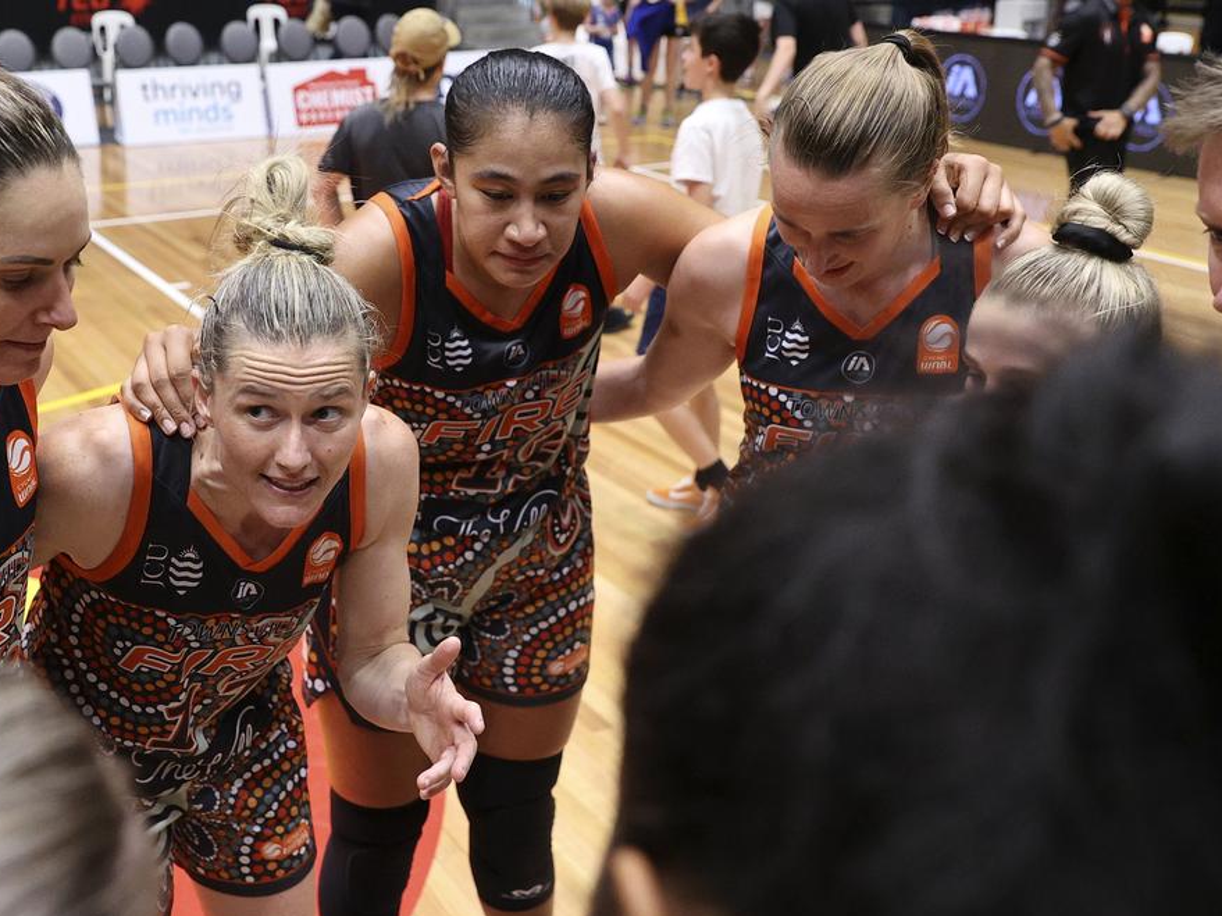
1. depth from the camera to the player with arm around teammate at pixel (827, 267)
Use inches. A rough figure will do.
around 96 in
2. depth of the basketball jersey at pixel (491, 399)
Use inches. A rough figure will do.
around 106 in
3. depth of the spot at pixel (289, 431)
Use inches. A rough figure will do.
around 91 in
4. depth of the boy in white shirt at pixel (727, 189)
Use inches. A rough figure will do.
around 194 in
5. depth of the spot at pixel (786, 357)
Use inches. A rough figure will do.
around 101 in
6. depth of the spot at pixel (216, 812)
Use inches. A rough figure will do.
around 97 in
